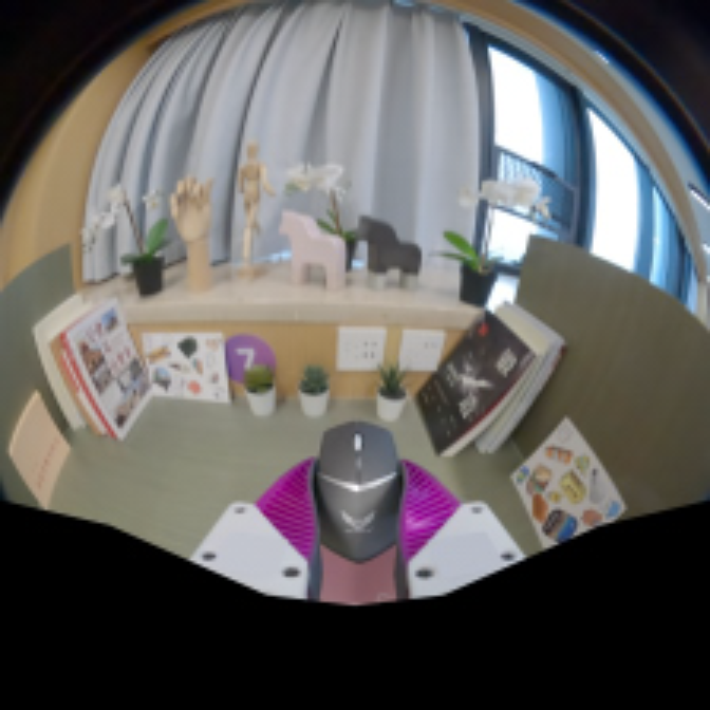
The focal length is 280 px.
i need the depth for the spot at (128, 404)
Report lengths in metres. Return JSON.
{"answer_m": 0.421}
How far is the spot at (277, 179) from me, looking through this camera in metres? Return JSON.
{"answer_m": 0.686}
Estimate the camera's range to the spot at (318, 261). Report lengths in metres. Return JSON.
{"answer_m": 0.518}
Which is closer to where the photo was taken from, the spot at (489, 347) or the spot at (150, 496)? Return JSON.
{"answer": "spot at (150, 496)"}
